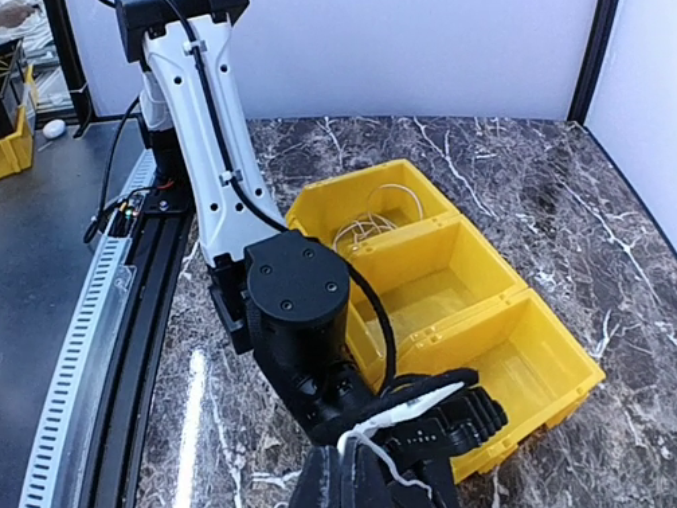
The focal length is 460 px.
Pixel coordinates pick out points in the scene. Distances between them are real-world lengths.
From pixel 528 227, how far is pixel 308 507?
1.994 ft

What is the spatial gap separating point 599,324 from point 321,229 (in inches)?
14.49

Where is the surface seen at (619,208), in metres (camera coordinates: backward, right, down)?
(-0.639, 0.449, -0.067)

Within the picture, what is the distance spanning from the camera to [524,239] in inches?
23.36

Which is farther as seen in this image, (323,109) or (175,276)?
(323,109)

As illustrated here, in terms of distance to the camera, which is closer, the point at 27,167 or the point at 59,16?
the point at 59,16

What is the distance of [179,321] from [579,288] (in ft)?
1.605

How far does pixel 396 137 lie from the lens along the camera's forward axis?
762mm

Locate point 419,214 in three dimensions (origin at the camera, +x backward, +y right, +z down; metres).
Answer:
(-0.554, 0.099, -0.048)

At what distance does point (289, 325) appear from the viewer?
0.238m

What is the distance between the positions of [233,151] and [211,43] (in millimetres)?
80

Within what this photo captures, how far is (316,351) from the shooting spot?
0.258 metres

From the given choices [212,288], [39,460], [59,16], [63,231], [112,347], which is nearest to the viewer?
[212,288]

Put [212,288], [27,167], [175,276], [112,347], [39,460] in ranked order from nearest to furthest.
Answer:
[212,288] < [39,460] < [112,347] < [175,276] < [27,167]

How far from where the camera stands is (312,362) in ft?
0.869

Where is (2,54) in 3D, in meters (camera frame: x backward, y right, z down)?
(-0.765, -0.750, -0.432)

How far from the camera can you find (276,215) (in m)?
0.332

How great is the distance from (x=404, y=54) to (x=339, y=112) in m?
0.170

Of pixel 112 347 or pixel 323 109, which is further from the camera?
pixel 323 109

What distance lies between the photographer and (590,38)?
2.463 ft

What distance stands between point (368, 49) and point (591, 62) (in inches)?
17.92

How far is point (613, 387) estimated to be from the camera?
43.3 cm

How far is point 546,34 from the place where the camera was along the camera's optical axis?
29.54 inches
